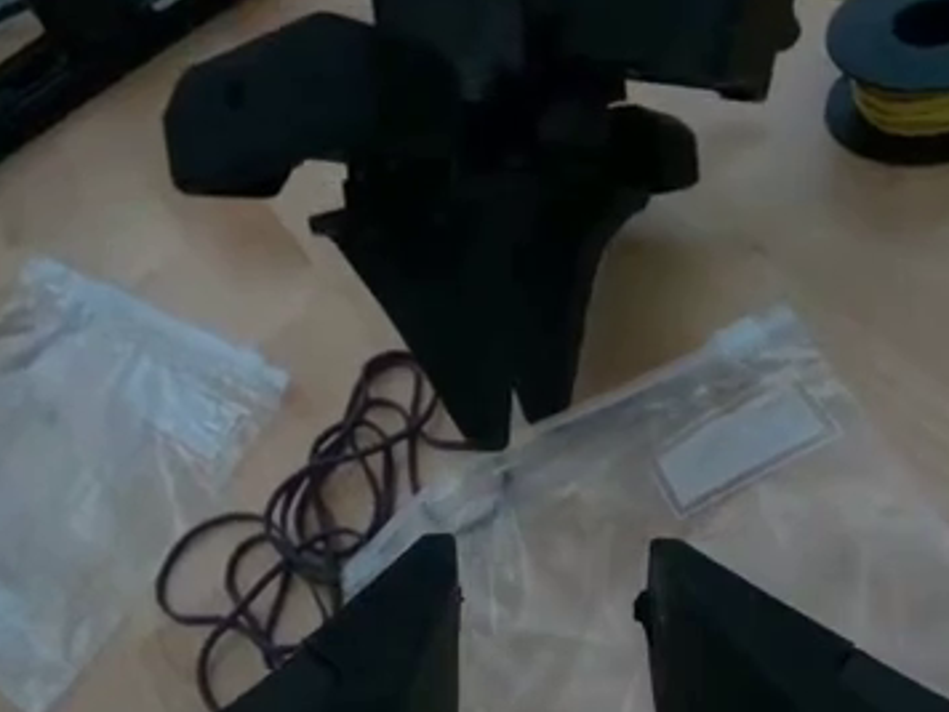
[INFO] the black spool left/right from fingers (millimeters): 147 right
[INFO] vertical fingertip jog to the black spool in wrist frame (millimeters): 77 up
